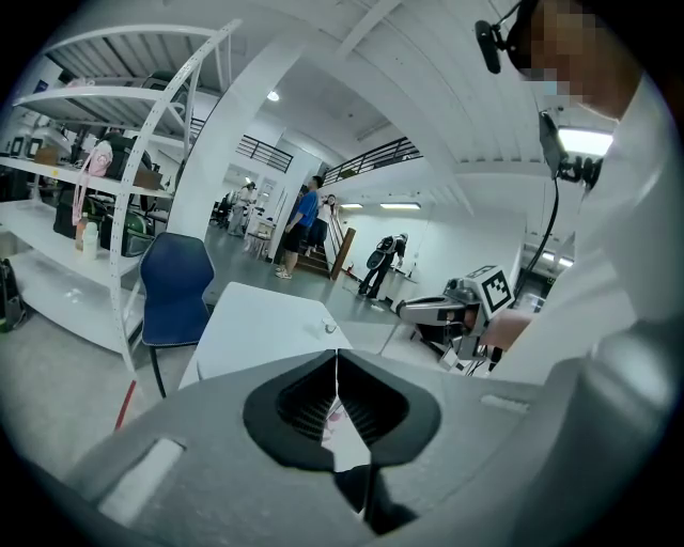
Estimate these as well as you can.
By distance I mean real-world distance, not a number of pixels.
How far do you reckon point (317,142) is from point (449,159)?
approx. 5.51m
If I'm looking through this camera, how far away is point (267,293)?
approx. 0.96m
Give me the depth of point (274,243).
approx. 3.04m
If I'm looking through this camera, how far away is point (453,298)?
approx. 0.25m
